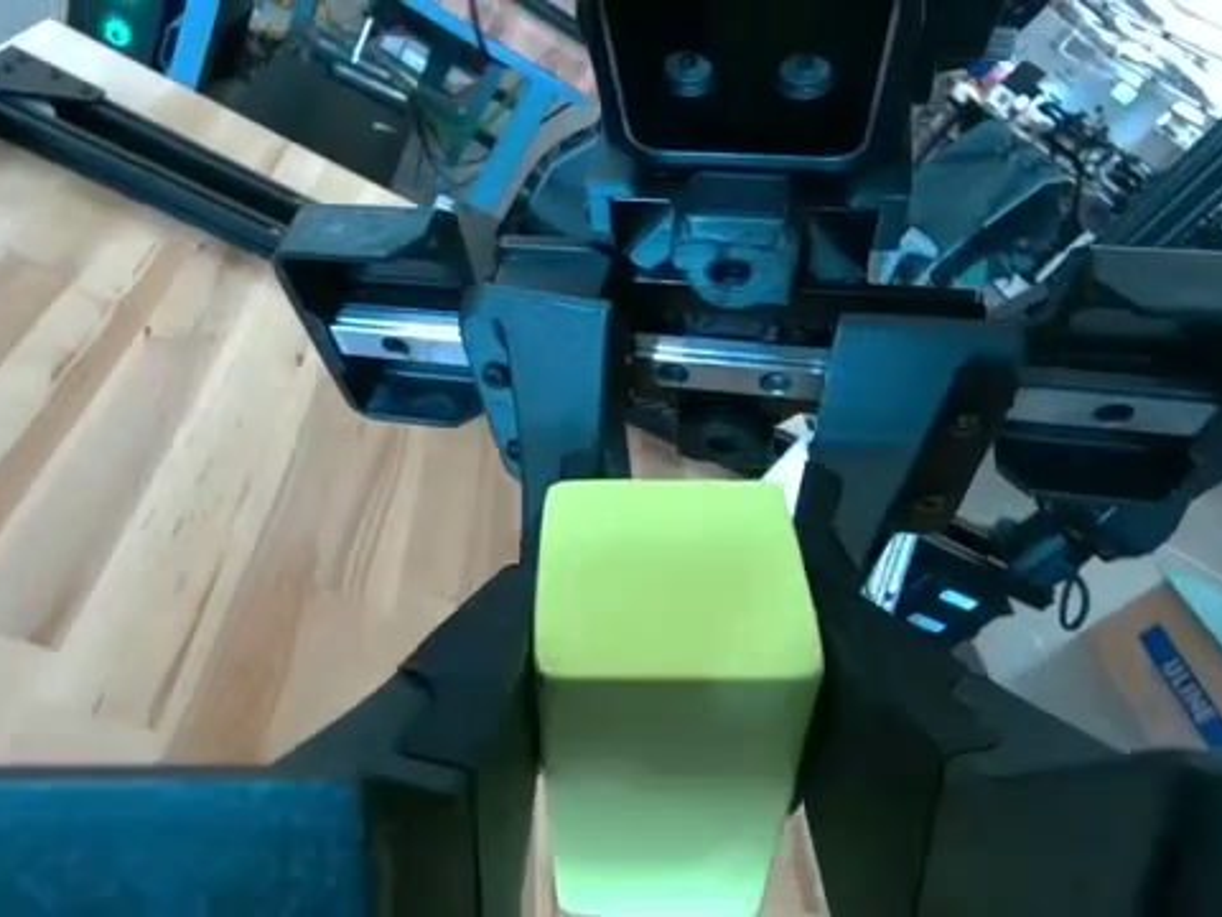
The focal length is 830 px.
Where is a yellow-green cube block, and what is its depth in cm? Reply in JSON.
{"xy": [678, 653], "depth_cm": 8.4}
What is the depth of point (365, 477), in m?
0.494
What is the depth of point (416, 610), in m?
0.448
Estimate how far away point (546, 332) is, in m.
0.149
